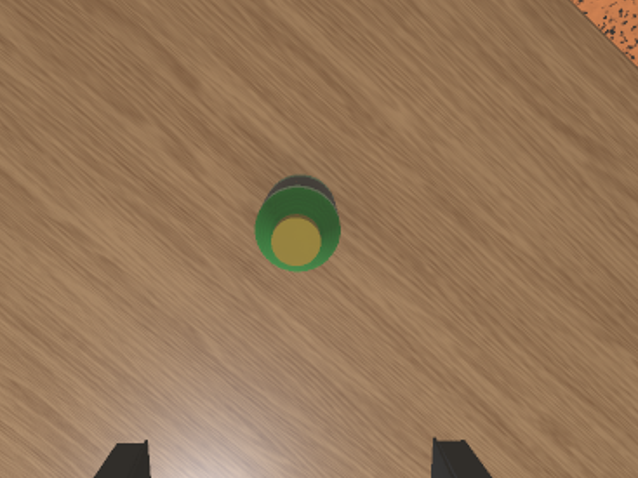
What's the depth to the bottle located at column 298, row 223? Round it. Reply in plain English. About 35 centimeters from the camera.
Say the depth of the spot at pixel column 562, row 58. Round it. Reply in plain English. Depth: 45 centimeters.
Is the separation between the spot at pixel column 134, row 298 and the camera under 33 centimeters? Write 1 for yes and 0 for no. 0
In three-dimensional space, how far apart are the bottle located at column 298, row 223 and the spot at pixel column 37, row 94? Round it. Reply in plain English. It comes to 25 centimeters.
